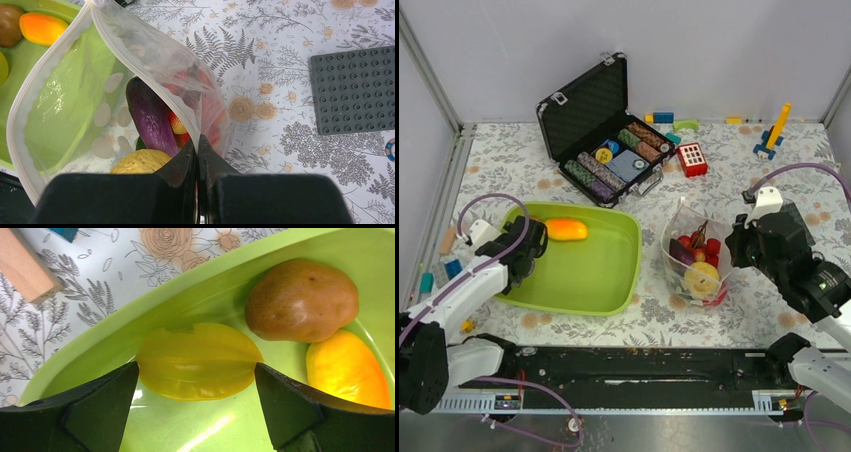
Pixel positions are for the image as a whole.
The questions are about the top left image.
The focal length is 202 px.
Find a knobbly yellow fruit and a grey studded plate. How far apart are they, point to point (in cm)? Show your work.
Knobbly yellow fruit: at (139, 162), depth ≈ 18.8 cm
Grey studded plate: at (356, 88), depth ≈ 30.7 cm
Gap in the image plane ≈ 30.9 cm
Depth gap = 30.7 − 18.8 = 11.9 cm
Total distance = √(gap in the image plane² + depth gap²) = √(30.9² + 11.9²) = 33.1 cm
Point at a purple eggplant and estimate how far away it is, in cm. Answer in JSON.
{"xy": [151, 117], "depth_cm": 24.9}
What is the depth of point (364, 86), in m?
0.307
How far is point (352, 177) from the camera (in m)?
0.309
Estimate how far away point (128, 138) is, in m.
0.354
